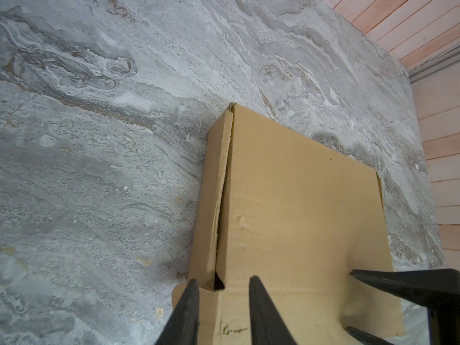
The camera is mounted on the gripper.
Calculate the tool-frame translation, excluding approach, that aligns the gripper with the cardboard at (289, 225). right by 68 mm, down by 39 mm
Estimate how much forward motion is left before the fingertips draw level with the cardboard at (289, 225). 90 mm
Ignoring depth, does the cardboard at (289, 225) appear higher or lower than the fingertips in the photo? higher
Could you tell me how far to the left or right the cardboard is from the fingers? right by 68 mm
